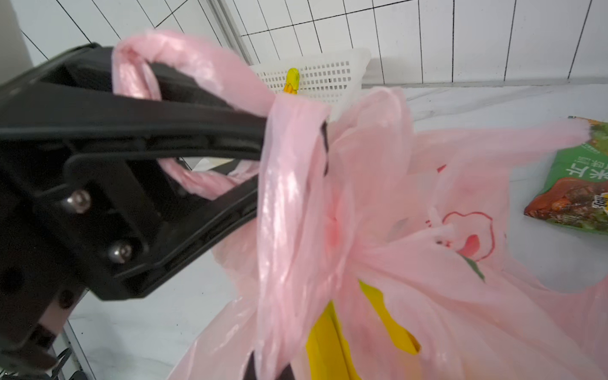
### In this photo, does the surface at x=488, y=35 lie less than 10 in from the point the shot was taken from? (Y/N)
N

### In this photo, does the surface at x=183, y=128 lie less than 2 in from the point the shot was taken from? (Y/N)
N

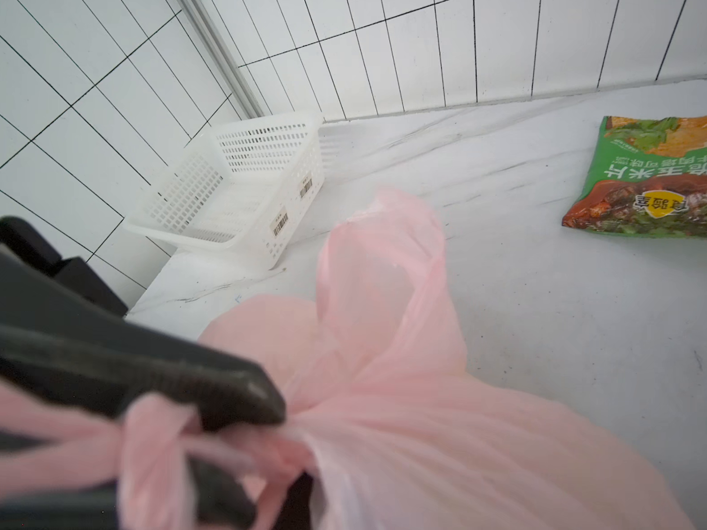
### In this photo, does the surface at x=330, y=461 lie less than 4 in from the point the shot was taken from? (Y/N)
Y

### In this photo, does the surface at x=106, y=122 lie less than 40 in from the point the shot was taken from? (Y/N)
Y

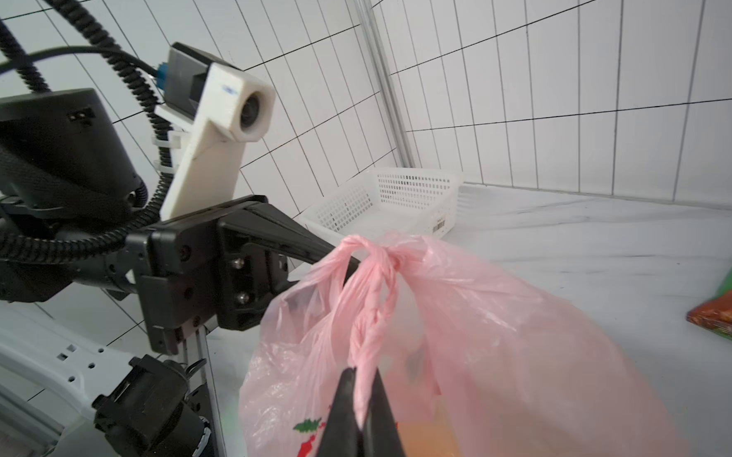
### In this photo, does the surface at x=290, y=178 lie less than 10 in from the point the shot was taken from? (Y/N)
N

### In this photo, does the surface at x=382, y=74 lie less than 20 in from the point the shot was taken from? (Y/N)
N

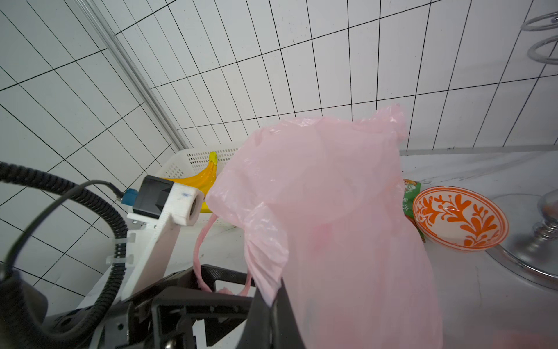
### In this photo, does the surface at x=433, y=46 lie less than 7.2 in from the point the shot was taken from? (Y/N)
N

### In this photo, does the surface at x=450, y=204 lie less than 30 in from the point the shot was taken from? (Y/N)
Y

